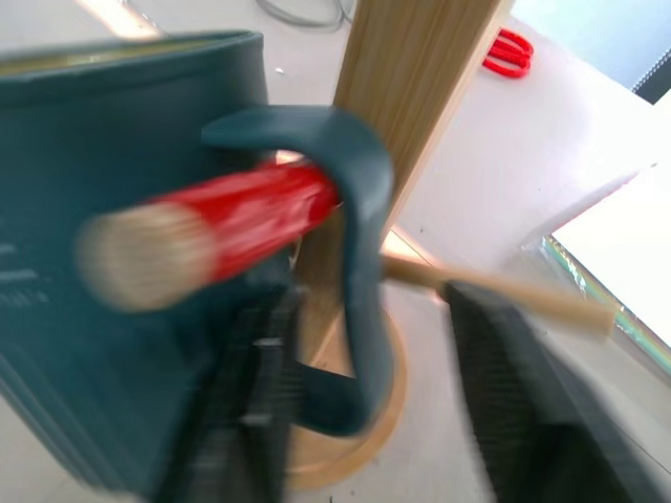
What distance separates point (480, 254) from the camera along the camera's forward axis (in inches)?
11.88

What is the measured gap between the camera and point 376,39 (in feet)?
0.28

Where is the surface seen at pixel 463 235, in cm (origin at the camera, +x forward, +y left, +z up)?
(30.8, -10.0, 1.2)

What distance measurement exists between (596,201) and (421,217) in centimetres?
17.7

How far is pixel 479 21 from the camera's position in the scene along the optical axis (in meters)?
0.08

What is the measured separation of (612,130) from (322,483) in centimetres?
46.1

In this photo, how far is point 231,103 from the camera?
75mm

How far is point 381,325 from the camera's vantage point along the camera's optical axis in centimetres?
8.9

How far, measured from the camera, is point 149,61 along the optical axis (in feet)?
0.20

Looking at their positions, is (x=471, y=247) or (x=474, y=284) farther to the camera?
(x=471, y=247)

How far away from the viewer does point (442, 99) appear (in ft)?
0.30

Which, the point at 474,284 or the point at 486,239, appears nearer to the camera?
the point at 474,284

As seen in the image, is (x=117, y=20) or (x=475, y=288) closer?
(x=475, y=288)

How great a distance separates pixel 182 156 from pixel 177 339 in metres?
0.04

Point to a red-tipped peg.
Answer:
[210, 225]

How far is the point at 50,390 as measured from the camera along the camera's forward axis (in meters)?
0.08

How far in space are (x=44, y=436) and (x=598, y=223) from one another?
364mm

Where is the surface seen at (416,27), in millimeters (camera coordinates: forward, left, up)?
(82, -17, 45)
